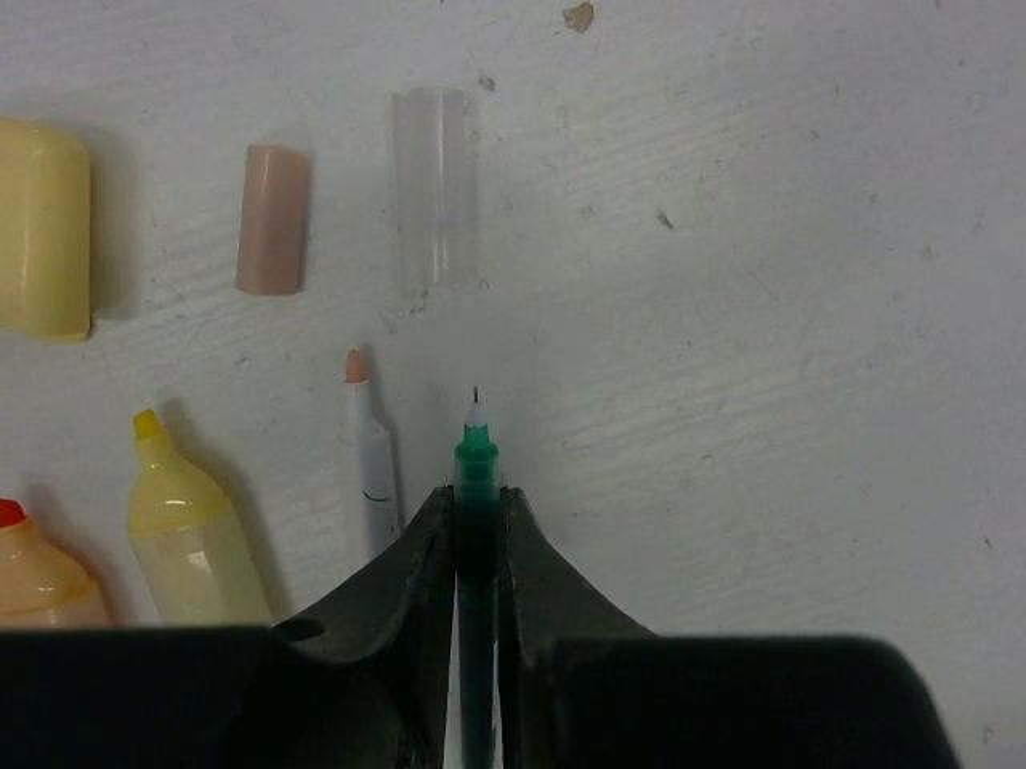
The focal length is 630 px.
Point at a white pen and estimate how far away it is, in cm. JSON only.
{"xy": [369, 468], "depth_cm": 14.5}
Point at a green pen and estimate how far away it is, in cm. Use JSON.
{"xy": [475, 487], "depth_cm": 12.4}
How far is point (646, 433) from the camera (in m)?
0.156
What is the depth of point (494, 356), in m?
0.148
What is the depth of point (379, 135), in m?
0.134
